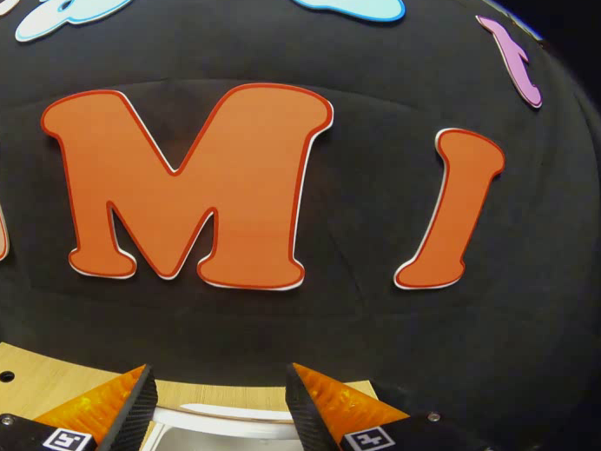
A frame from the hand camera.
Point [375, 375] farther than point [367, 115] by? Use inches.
about 10.8in
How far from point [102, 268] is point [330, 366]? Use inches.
about 19.5in
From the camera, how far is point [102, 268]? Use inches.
about 13.0in
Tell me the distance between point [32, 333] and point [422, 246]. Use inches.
about 33.5in
